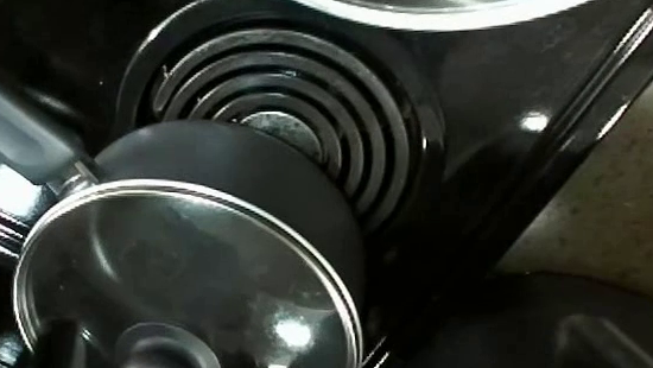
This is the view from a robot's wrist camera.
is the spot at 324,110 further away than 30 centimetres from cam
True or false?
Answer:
true
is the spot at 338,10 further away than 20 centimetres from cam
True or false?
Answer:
true
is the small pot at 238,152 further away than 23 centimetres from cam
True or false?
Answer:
true
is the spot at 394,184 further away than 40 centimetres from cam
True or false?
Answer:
true
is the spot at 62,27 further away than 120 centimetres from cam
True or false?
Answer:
false
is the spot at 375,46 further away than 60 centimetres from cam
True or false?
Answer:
false
